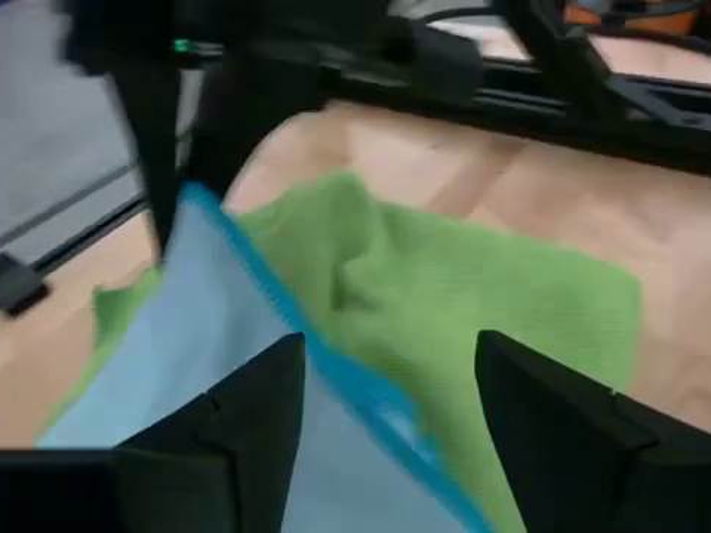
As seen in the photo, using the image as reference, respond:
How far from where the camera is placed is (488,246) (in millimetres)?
222

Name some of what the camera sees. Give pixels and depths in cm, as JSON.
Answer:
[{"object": "green towel", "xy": [459, 298], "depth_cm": 20.0}]

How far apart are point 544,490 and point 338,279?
12.7 cm

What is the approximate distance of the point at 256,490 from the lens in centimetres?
6.8

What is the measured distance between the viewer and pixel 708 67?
0.352 m

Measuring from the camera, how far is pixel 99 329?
0.210 m

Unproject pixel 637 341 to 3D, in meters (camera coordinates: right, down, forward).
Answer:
(0.114, 0.030, 0.196)

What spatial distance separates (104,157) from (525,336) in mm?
2225

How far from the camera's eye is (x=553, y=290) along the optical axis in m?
0.198

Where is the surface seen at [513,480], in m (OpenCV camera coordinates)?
(0.029, 0.039, 0.088)

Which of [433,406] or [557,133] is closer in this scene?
[433,406]

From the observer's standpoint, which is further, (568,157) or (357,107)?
(357,107)

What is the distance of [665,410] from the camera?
17.4cm

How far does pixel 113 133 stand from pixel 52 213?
1.974 ft

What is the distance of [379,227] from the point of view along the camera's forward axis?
0.746 ft

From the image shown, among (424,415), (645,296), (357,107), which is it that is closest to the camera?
(424,415)

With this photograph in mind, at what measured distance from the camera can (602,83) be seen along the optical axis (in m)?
0.273

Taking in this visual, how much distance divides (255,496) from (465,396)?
0.110m
